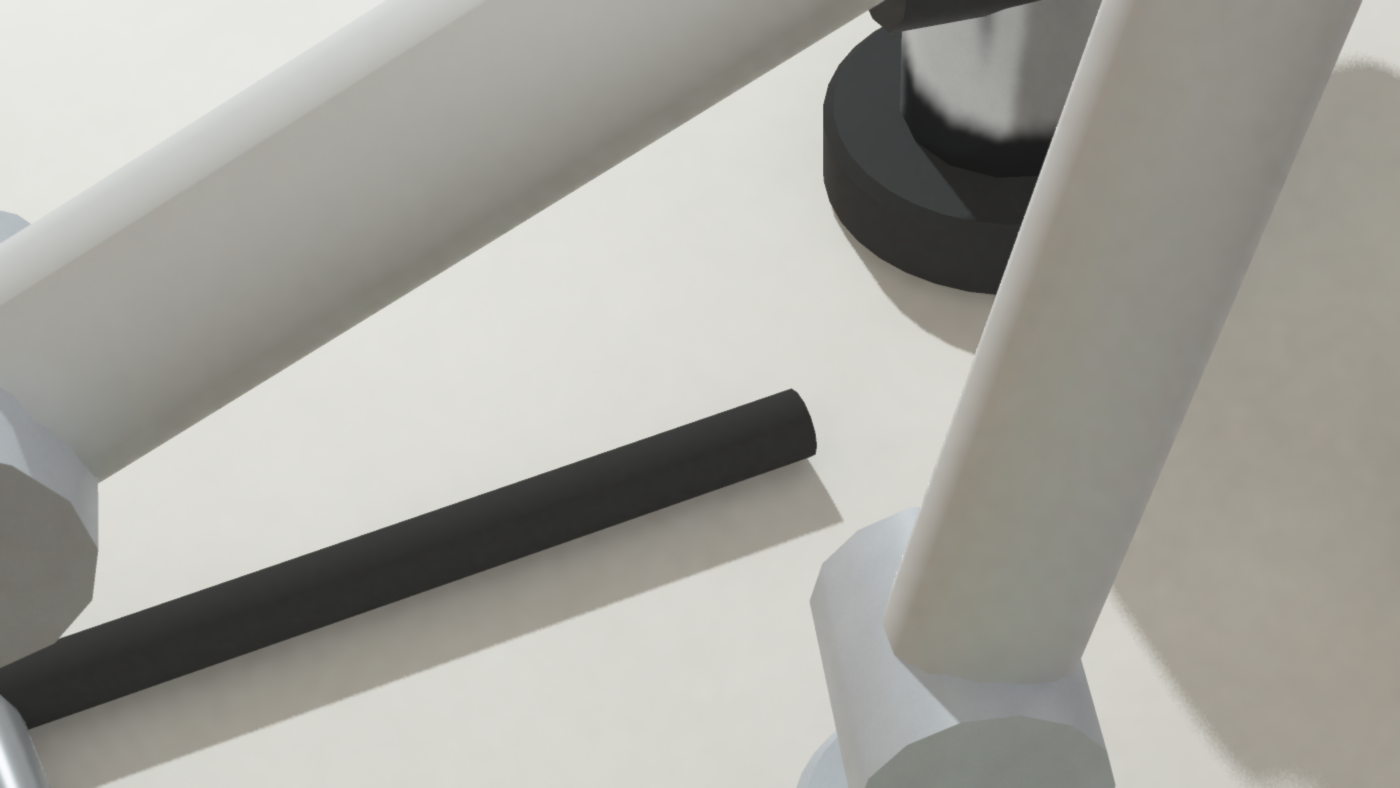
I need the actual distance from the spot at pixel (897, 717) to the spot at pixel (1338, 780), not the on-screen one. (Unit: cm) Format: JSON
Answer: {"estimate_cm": 20.0}
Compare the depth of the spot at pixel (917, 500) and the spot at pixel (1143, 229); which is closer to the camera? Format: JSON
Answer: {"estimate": "spot at pixel (1143, 229)"}
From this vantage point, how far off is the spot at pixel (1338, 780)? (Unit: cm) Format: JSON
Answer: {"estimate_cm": 102.7}
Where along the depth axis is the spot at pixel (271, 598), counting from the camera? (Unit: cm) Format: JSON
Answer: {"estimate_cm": 106.0}
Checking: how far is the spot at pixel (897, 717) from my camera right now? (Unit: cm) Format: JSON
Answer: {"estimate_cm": 89.6}
